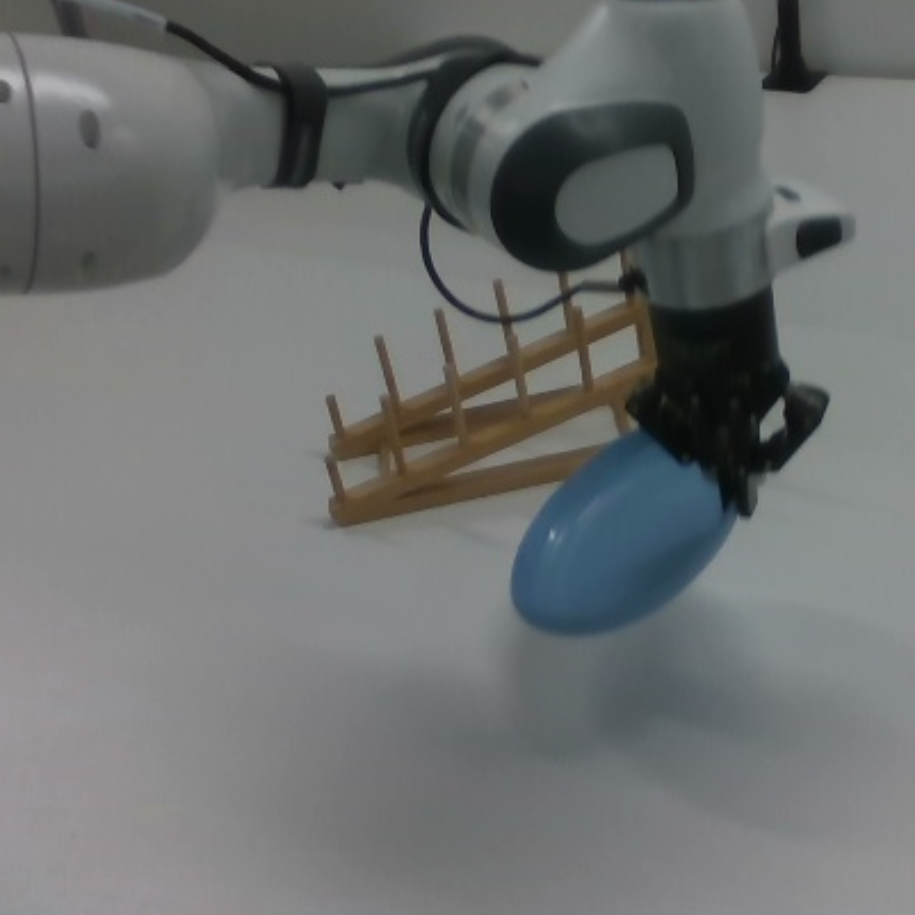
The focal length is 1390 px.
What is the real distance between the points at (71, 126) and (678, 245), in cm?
32.7
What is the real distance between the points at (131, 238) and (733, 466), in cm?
42.5
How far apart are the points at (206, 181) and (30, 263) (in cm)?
8.0
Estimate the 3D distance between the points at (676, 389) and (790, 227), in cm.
13.3
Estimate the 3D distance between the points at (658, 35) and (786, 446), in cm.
27.9
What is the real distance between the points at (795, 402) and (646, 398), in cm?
9.6
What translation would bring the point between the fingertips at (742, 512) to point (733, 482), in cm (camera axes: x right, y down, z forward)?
-0.8, -2.1, -1.8
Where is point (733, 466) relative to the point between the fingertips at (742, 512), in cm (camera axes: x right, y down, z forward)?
-1.0, -3.2, -3.5
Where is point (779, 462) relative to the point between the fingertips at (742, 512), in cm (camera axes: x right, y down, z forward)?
1.7, -3.6, -5.1
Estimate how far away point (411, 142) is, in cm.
74.2
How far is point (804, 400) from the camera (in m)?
0.83
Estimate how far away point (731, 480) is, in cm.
88.2
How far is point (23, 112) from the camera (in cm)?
53.8
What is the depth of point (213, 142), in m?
0.60
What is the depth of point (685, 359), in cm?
80.3
